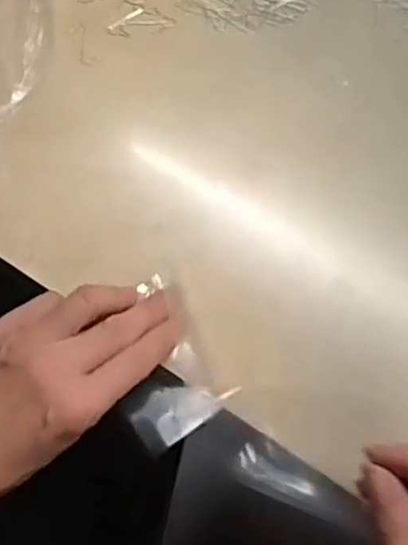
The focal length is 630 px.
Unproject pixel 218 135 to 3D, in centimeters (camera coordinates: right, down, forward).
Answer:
(1.0, -9.2, 41.2)

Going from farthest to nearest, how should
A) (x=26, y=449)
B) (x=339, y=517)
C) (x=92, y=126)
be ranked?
(x=92, y=126), (x=339, y=517), (x=26, y=449)

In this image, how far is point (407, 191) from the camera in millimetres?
413

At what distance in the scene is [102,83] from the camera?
41.4 centimetres

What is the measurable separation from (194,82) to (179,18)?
5.6 cm

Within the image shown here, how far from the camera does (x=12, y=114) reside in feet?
1.308

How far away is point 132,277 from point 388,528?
0.573ft

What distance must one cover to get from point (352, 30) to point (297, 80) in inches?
2.51

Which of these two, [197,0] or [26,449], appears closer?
[26,449]

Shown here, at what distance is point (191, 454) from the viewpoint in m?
0.411

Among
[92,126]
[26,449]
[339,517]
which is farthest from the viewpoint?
[92,126]

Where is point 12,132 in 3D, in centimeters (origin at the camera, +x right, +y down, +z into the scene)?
(-12.8, -9.2, 39.8)

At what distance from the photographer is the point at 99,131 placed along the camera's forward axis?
0.405m

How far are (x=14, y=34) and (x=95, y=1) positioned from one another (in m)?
0.067

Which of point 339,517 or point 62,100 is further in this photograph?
point 62,100

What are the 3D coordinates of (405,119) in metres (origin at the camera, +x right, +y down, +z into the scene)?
(0.137, -0.106, 0.430)

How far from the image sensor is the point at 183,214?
15.43 inches

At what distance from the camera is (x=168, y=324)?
0.364 meters

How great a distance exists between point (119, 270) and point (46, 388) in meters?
0.092

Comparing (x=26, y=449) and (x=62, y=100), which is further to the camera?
(x=62, y=100)

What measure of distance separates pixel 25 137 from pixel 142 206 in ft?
0.304

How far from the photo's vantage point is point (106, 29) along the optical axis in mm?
425

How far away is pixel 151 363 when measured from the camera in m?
0.349
